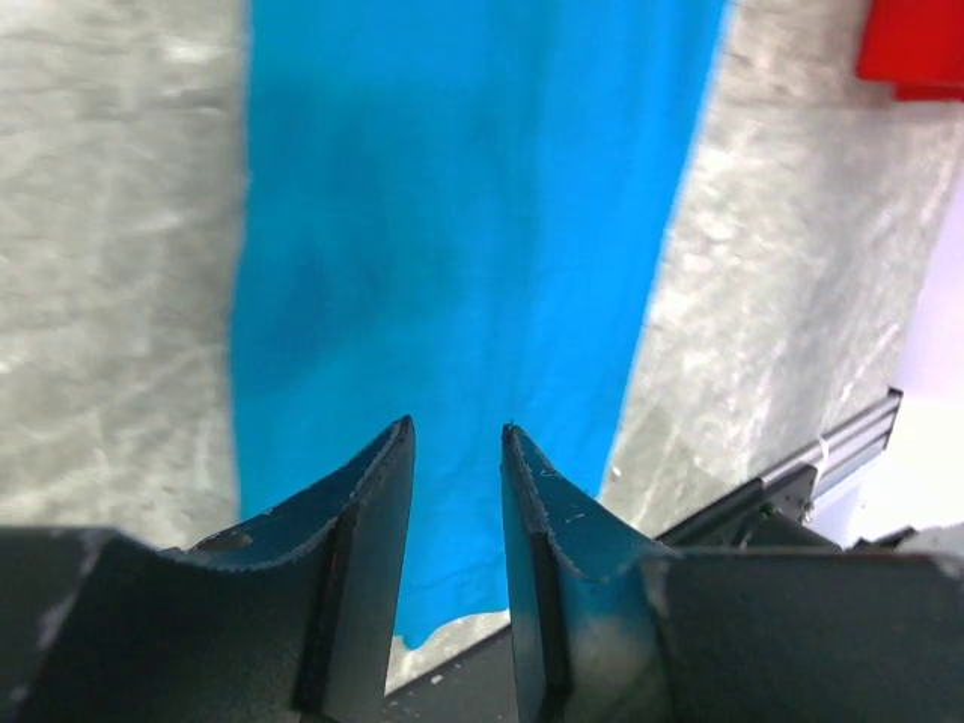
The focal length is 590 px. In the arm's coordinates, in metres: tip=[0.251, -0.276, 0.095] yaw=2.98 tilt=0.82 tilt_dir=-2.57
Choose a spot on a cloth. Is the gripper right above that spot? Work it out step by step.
Cloth: at (467, 161)
Spot straight below the gripper: (325, 351)
Error right in the picture ≈ 0.060 m
Error up in the picture ≈ 0.062 m
Picture right, in the arm's axes = (cos(yaw), sin(yaw)) = (cos(2.98), sin(2.98)) = (-0.987, 0.161)
Picture up, in the arm's axes = (-sin(yaw), cos(yaw)) = (-0.161, -0.987)
Move = error right × picture right + error up × picture up = 0.060 × (-0.987, 0.161) + 0.062 × (-0.161, -0.987) = (-0.069, -0.052) m
New position = tip + move = (0.251, -0.276) + (-0.069, -0.052) = (0.182, -0.328) m
Length of the move = √((-0.069)² + (-0.052)²) = 0.086 m
Lined up (within 0.02 m)? 0.086 ≥ 0.02, so no
